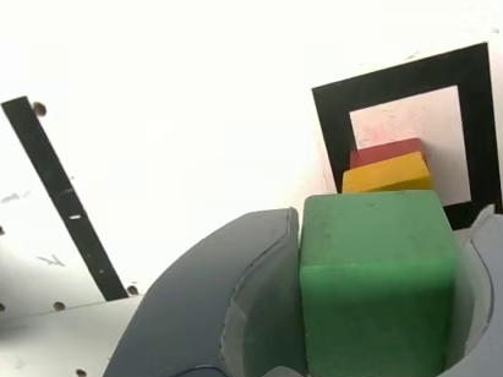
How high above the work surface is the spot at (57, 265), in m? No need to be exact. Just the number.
0.00

